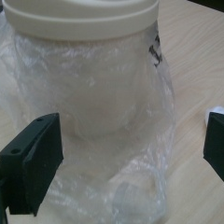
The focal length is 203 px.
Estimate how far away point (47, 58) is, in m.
0.16
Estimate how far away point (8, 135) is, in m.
0.24
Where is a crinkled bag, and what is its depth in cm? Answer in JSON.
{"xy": [125, 178], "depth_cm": 20.4}
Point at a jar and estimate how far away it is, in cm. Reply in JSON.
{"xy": [93, 84], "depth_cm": 17.3}
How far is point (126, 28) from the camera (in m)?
0.15
